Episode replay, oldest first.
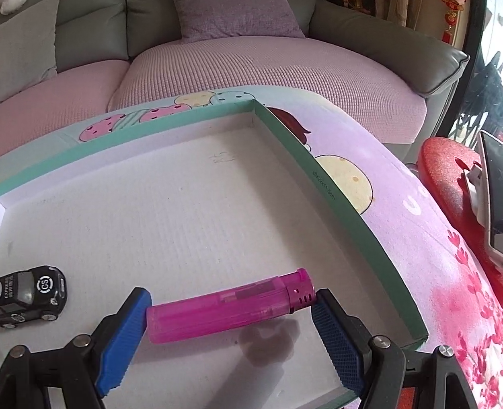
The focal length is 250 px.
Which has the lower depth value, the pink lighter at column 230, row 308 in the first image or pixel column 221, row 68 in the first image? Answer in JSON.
{"answer": "pink lighter at column 230, row 308 in the first image"}
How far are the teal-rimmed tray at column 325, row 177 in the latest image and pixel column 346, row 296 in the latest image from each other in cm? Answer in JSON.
{"answer_cm": 7.6}
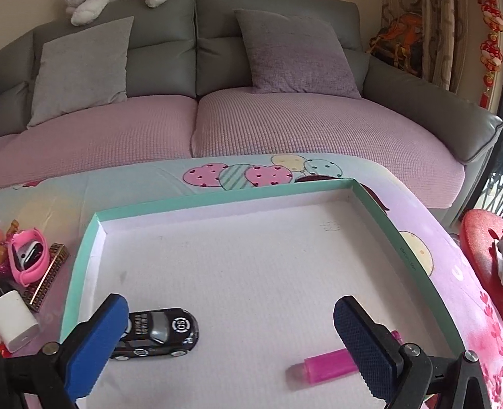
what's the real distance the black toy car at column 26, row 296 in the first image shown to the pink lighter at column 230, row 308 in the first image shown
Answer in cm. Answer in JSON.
{"answer_cm": 12.7}
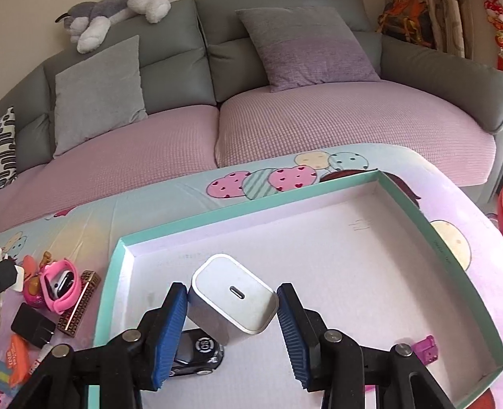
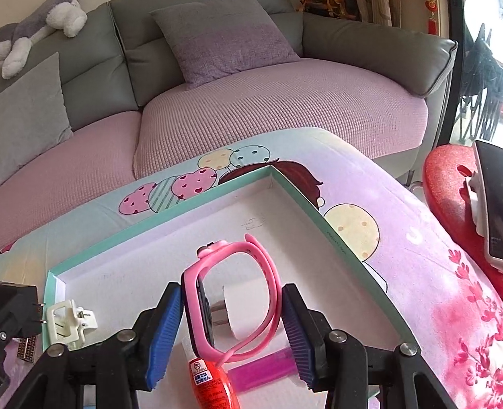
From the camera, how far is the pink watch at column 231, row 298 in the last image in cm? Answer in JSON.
{"answer_cm": 16.9}
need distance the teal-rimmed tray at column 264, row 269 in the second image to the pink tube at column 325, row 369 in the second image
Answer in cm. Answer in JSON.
{"answer_cm": 10.0}
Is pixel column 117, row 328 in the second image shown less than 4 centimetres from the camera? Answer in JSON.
{"answer": false}
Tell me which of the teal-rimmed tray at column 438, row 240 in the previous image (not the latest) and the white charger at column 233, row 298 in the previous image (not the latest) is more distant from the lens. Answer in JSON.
{"answer": "teal-rimmed tray"}
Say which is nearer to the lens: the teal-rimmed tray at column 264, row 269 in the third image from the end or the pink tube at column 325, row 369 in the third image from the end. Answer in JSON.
{"answer": "pink tube"}
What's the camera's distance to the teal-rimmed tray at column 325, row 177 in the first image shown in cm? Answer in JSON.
{"answer_cm": 15.9}
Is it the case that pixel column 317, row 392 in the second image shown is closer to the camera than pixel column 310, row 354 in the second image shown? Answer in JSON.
{"answer": true}
